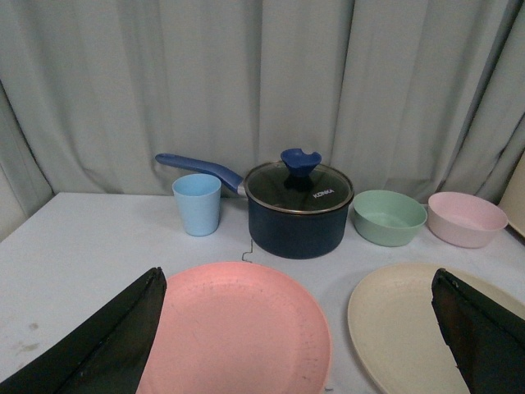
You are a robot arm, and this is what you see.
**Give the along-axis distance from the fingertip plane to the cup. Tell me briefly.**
Close to 13.9 inches.

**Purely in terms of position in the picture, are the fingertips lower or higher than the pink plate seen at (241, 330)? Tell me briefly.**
The fingertips are higher in the picture.

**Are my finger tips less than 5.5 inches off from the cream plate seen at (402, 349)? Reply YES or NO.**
NO

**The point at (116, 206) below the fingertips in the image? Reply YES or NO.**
NO.

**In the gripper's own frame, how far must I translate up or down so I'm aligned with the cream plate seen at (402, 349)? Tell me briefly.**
Go 10.0 inches down.

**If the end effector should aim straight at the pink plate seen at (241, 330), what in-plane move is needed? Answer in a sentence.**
Move 1.3 inches left and 10.0 inches down to align with the pink plate seen at (241, 330).

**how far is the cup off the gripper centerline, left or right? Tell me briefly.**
Around 4.1 inches left.

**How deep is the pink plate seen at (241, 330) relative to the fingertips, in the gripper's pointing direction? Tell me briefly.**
Approximately 7.1 inches.

